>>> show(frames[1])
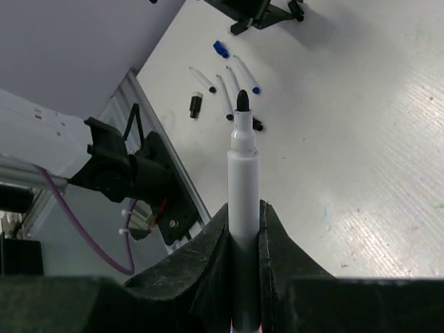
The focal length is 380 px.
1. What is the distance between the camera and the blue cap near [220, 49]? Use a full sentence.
Measured from the camera, the blue cap near [220, 49] is 564 mm away.
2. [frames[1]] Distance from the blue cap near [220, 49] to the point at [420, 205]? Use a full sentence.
A straight line from the point at [420, 205] to the blue cap near [220, 49] would be 370 mm long.
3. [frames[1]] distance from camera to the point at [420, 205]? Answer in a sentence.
The distance between the camera and the point at [420, 205] comes out to 317 mm.
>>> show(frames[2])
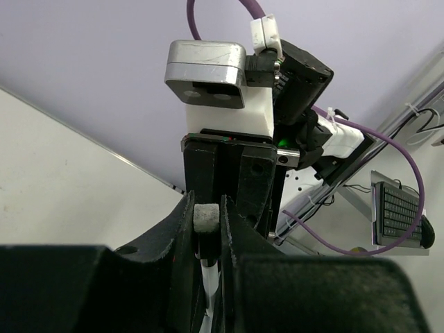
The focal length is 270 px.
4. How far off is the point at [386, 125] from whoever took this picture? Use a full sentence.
The camera is separated from the point at [386, 125] by 722 mm.
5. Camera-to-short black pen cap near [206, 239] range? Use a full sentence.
Measured from the camera, the short black pen cap near [206, 239] is 127 mm away.
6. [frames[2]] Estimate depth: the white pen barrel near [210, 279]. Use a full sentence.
Seen from the camera, the white pen barrel near [210, 279] lies at a depth of 157 mm.
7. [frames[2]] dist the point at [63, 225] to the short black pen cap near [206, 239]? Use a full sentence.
From the point at [63, 225] to the short black pen cap near [206, 239] it is 482 mm.
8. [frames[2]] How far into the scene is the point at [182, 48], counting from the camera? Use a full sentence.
From the lens, the point at [182, 48] is about 144 mm away.
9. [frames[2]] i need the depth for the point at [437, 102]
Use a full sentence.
Seen from the camera, the point at [437, 102] lies at a depth of 648 mm.
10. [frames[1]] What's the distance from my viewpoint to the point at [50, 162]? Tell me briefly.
The depth of the point at [50, 162] is 450 mm.
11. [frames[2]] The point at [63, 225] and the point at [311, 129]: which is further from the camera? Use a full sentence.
Ranking the point at [63, 225] and the point at [311, 129] by depth, the farther comes out as the point at [63, 225].
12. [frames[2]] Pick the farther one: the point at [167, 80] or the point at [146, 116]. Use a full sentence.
Of the point at [167, 80] and the point at [146, 116], the one farther from the camera is the point at [146, 116].
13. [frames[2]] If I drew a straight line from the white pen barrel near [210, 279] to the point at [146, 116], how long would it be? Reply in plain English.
Straight-line distance, the white pen barrel near [210, 279] to the point at [146, 116]: 665 mm.
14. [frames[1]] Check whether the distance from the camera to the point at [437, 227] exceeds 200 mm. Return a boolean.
True
